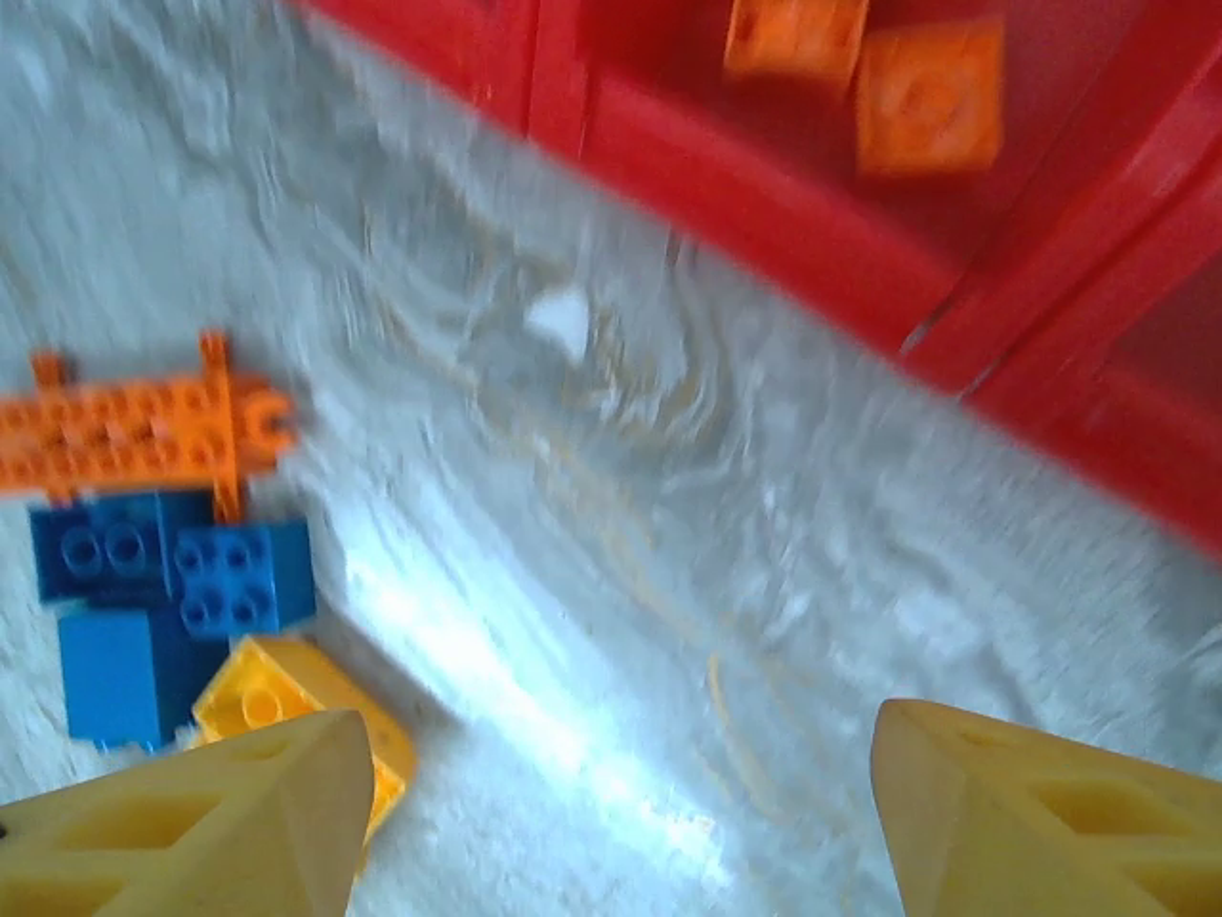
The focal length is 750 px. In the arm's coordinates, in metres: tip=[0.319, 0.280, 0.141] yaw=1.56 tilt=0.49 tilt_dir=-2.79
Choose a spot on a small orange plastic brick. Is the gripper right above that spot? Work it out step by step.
Small orange plastic brick: pixel (930, 77)
Where the gripper would land: (699, 587)
Offset right in the picture: about 0.061 m
Offset up in the picture: about 0.127 m
Picture right, in the arm's axes = (cos(yaw), sin(yaw)) = (cos(1.56), sin(1.56)) = (0.011, 1.000)
Picture up, in the arm's axes = (-sin(yaw), cos(yaw)) = (-1.000, 0.011)
Move = offset right * picture right + offset up * picture up = 0.061 * (0.011, 1.000) + 0.127 * (-1.000, 0.011) = (-0.126, 0.062) m
Target = tip + move = (0.319, 0.280) + (-0.126, 0.062) = (0.193, 0.342) m
Length of the move = sqrt((-0.126)^2 + 0.062^2) = 0.140 m
Lined up (within 0.02 m)? 0.140 >= 0.02, so no
